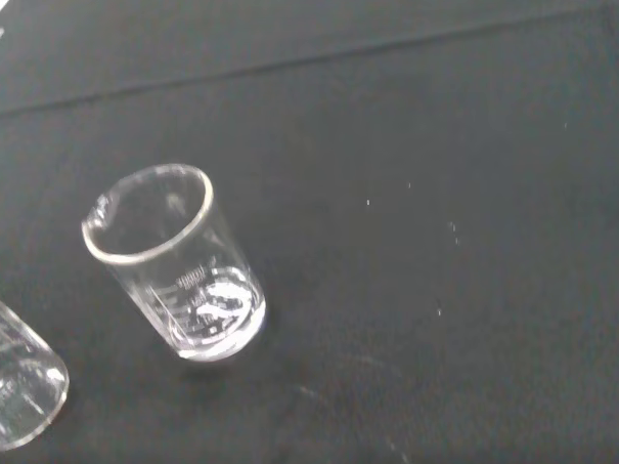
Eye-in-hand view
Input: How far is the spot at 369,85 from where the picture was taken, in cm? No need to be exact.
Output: 51 centimeters
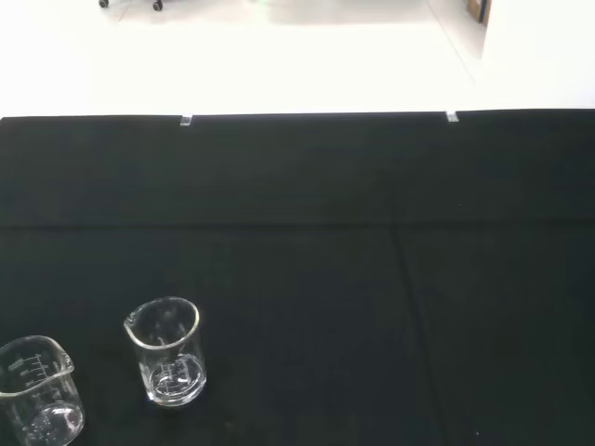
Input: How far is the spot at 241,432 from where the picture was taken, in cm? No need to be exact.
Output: 57 centimeters
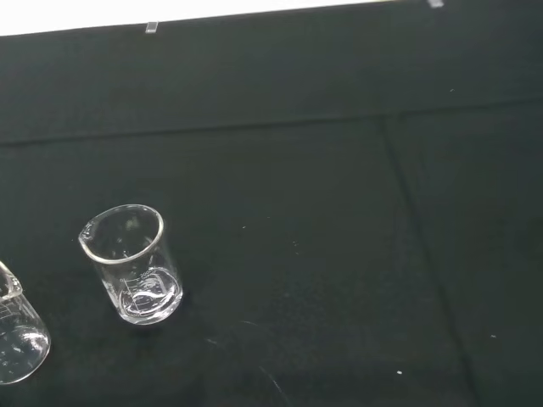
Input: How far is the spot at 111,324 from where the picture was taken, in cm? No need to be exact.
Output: 49 centimeters
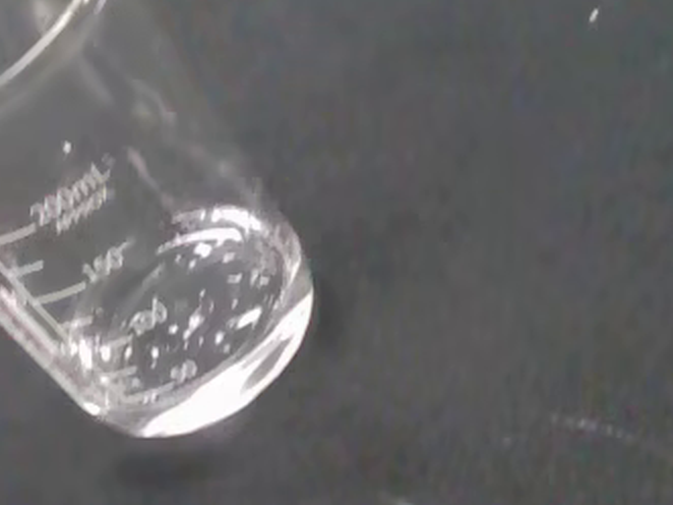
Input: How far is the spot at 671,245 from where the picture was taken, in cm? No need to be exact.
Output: 26 centimeters
